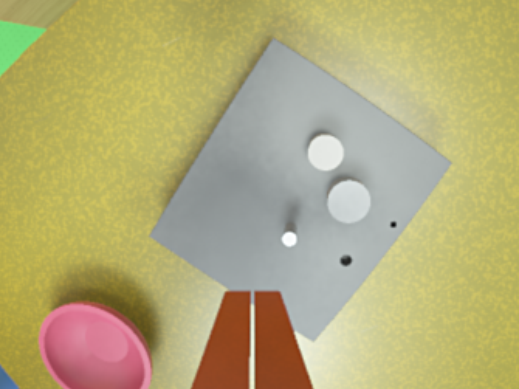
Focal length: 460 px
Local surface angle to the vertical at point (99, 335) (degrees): 90
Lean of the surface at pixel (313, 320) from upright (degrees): 90
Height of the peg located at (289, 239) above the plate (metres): 0.021
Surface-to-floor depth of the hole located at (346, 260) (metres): 0.013
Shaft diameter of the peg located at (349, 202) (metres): 0.024
